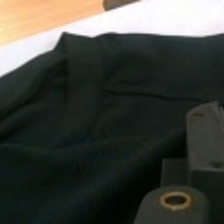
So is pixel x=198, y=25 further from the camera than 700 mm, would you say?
No.
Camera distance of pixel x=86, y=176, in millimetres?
Approximately 209 mm.
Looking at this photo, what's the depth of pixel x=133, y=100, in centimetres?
Approximately 25.5 cm.
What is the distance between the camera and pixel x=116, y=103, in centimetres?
Approximately 25.2 cm.
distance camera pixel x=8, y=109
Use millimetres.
Approximately 243 mm.
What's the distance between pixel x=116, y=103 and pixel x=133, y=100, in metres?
Approximately 0.011 m.
